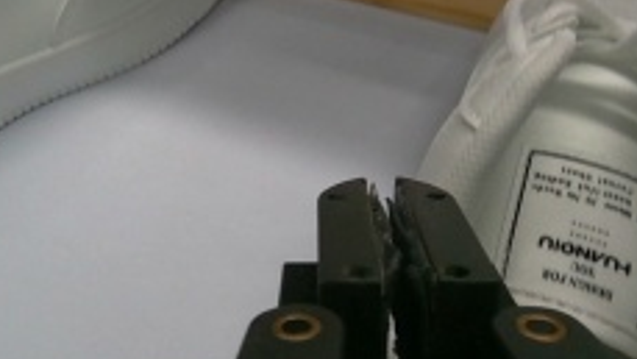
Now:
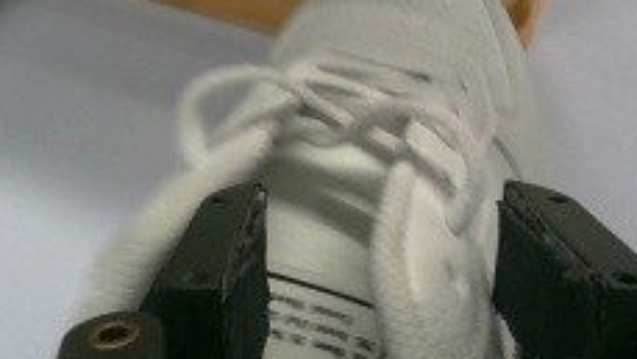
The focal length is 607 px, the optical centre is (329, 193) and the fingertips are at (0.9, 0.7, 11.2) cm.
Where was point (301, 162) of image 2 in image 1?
[571, 80]
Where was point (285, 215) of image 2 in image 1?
[564, 117]
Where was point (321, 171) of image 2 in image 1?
[585, 86]
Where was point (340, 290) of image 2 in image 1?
[618, 169]
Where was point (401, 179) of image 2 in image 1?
out of view
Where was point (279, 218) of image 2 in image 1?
[560, 118]
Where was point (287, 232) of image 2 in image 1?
[569, 127]
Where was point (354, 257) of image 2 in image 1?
[624, 146]
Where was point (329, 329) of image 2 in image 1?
[615, 196]
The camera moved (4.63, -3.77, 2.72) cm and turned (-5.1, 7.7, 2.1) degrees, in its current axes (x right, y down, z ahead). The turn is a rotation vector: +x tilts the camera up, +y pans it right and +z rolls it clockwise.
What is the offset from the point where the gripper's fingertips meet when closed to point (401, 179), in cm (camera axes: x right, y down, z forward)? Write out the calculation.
Same point in image 1: out of view, so can't triangulate
Depth ≈ 11.0 cm
Right of the camera = (x - centre x) × depth / focal length = (401 - 329) × 11.0 / 607 = 1.3 cm
Down from the camera = (y - centre y) × depth / focal length = (179 - 193) × 11.0 / 607 = -0.3 cm
Offset = (right, down, depth) - fingertips = (1.3, -0.3, 11.0) - (0.9, 0.7, 11.2) = (0.4, -1.0, -0.2) cm
Between the fingers? yes
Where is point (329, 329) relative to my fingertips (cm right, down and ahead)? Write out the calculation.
Same point in image 1: (615, 196)
Lens distortion: small
With the camera's turn undone = (615, 196) rotated by (5.1, -7.7, -2.1) degrees = (521, 134)
Parallax in y = 134 - 329 = -195 px
Pixels from centre = 134 - 193 = -59 px
Depth = (focal length × move down - pixels from centre × move ahead) / parallax = (607 × (-3.77) - (-59) × 2.72) / (-195) = (-2288.39 - (-160.48)) / (-195) = -2127.91 / (-195) = 10.9 cm
Right of the camera = (x - centre x) × depth / focal length = (329 - 329) × 10.9 / 607 = 0.0 cm
Down from the camera = (y - centre y) × depth / focal length = (329 - 193) × 10.9 / 607 = 2.4 cm
Offset = (right, down, depth) - fingertips = (0.0, 2.4, 10.9) - (0.9, 0.7, 11.2) = (-0.9, 1.7, -0.3) cm
Between the fingers? maybe
